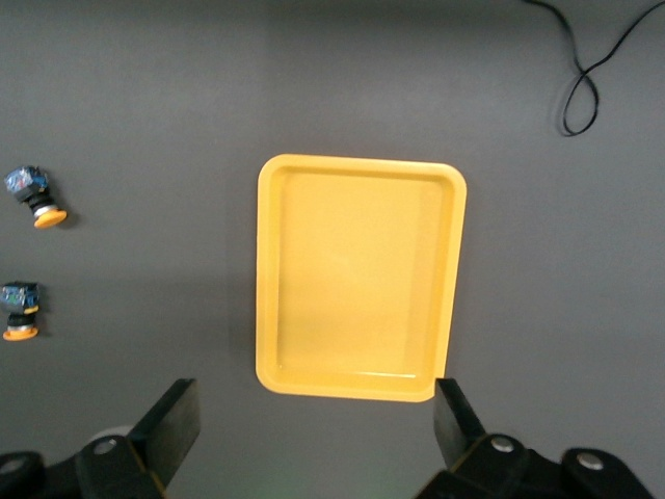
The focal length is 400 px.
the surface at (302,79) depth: 51.3 centimetres
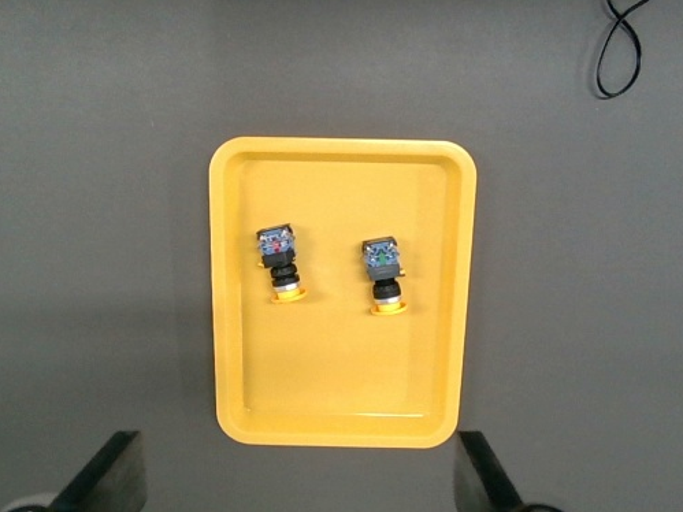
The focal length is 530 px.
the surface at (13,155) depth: 54.7 centimetres
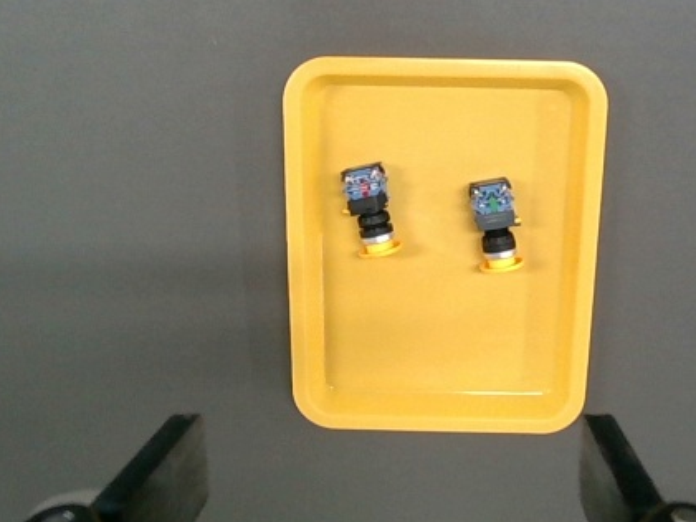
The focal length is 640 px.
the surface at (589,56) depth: 50.7 centimetres
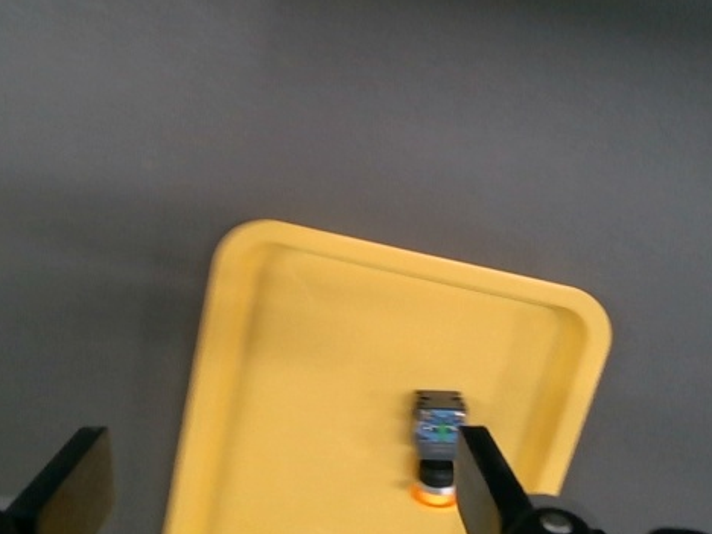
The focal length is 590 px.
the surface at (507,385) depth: 43.9 centimetres
